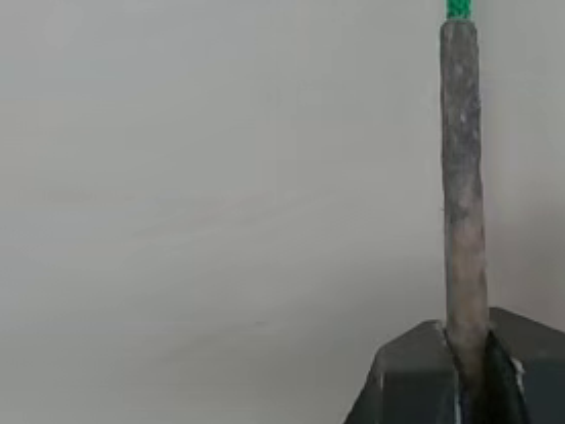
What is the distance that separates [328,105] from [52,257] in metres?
0.042

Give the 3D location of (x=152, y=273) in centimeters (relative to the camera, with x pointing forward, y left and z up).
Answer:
(10.8, 1.7, -0.8)

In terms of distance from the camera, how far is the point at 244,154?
0.357ft

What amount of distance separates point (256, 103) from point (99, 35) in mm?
25

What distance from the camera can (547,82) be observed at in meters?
0.102

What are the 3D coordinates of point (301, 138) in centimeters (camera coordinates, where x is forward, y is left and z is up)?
(10.8, -0.3, 1.0)

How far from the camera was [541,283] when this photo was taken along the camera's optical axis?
0.315 feet

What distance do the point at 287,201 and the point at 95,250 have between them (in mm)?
27

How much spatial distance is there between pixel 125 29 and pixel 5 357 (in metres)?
0.047

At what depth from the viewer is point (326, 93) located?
0.108 metres

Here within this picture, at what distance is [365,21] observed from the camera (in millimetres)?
109

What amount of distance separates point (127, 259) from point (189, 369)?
0.056ft

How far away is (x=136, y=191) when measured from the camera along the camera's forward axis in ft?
0.364

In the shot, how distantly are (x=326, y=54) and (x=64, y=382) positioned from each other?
0.055 m

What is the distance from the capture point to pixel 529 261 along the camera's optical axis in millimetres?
97

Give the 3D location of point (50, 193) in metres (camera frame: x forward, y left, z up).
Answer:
(0.113, 0.031, 0.002)

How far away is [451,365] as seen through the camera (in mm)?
78

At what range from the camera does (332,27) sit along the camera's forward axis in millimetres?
110
